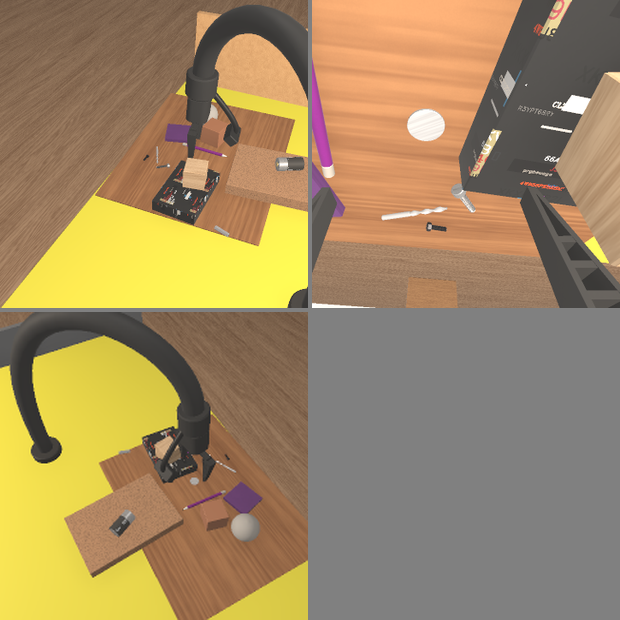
[INFO] the bolt seen at <461, 194> z distance from camera (m): 0.169
[INFO] camera range to the point at <393, 7> (m): 0.089
[INFO] 3D distance between the box seen at <564, 82> and the point at <511, 262> (m): 2.489
[INFO] depth of the box seen at <564, 82> (m): 0.091
[INFO] larger camera distance the point at <524, 55> or the coin seen at <426, 124>: coin seen at <426, 124>
